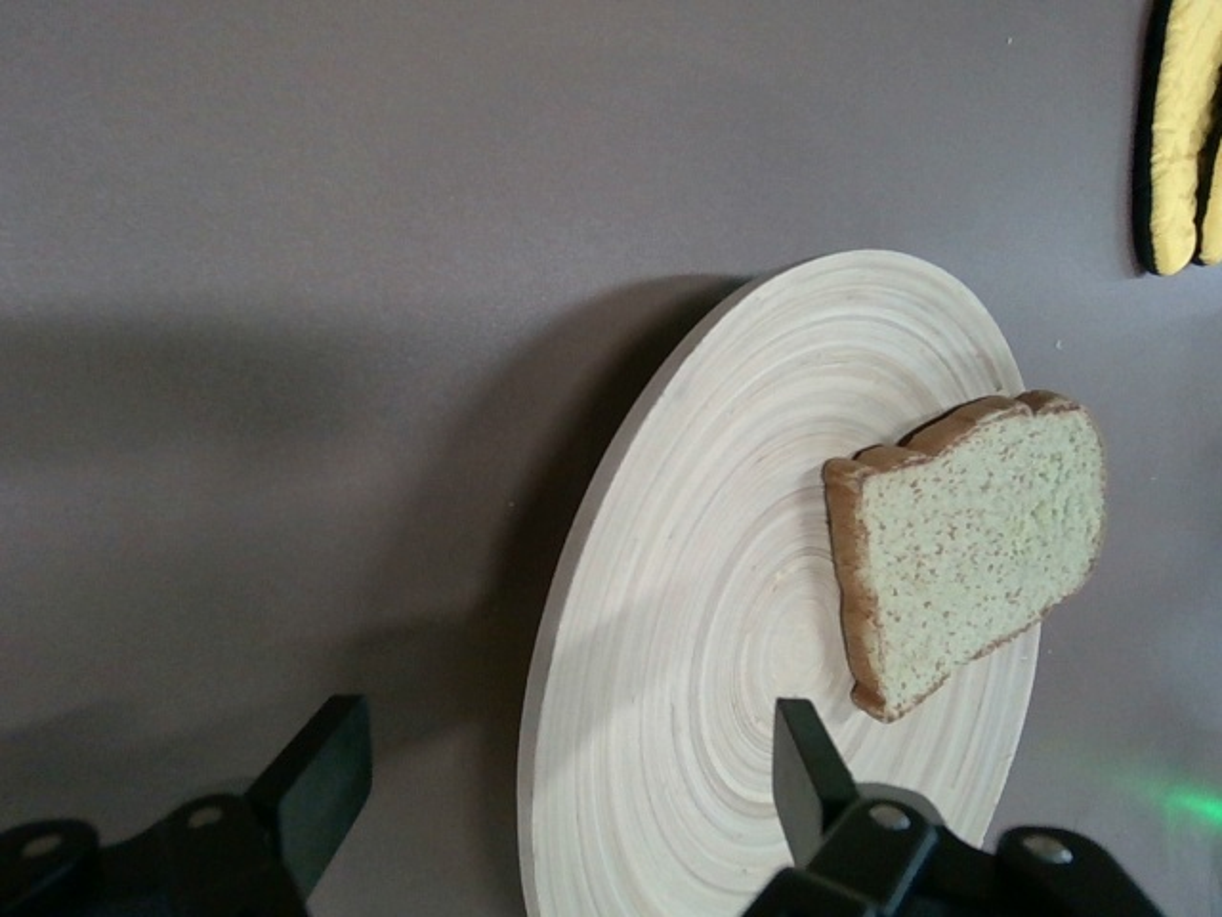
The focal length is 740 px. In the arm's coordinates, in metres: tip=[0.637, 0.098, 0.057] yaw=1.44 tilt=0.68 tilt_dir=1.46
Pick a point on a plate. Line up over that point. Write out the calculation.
Plate: pixel (694, 600)
Where the gripper would land: (524, 719)
Error right in the picture ~ 0.081 m
Error up in the picture ~ 0.010 m
Picture right, in the arm's axes = (cos(yaw), sin(yaw)) = (cos(1.44), sin(1.44)) = (0.130, 0.991)
Picture up, in the arm's axes = (-sin(yaw), cos(yaw)) = (-0.991, 0.130)
Move = error right * picture right + error up * picture up = 0.081 * (0.130, 0.991) + 0.010 * (-0.991, 0.130) = (0.001, 0.082) m
Target = tip + move = (0.637, 0.098) + (0.001, 0.082) = (0.638, 0.180) m
Distance to move = sqrt(0.001**2 + 0.082**2) = 0.082 m
Already lined up (within 0.02 m)? 0.082 >= 0.02, so no
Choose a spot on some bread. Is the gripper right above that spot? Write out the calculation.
Bread: pixel (969, 524)
Where the gripper would land: (524, 719)
Error right in the picture ~ 0.215 m
Error up in the picture ~ 0.023 m
Picture right, in the arm's axes = (cos(yaw), sin(yaw)) = (cos(1.44), sin(1.44)) = (0.130, 0.991)
Picture up, in the arm's axes = (-sin(yaw), cos(yaw)) = (-0.991, 0.130)
Move = error right * picture right + error up * picture up = 0.215 * (0.130, 0.991) + 0.023 * (-0.991, 0.130) = (0.005, 0.216) m
Target = tip + move = (0.637, 0.098) + (0.005, 0.216) = (0.642, 0.314) m
Distance to move = sqrt(0.005**2 + 0.216**2) = 0.216 m
Lined up (within 0.02 m)? 0.216 >= 0.02, so no
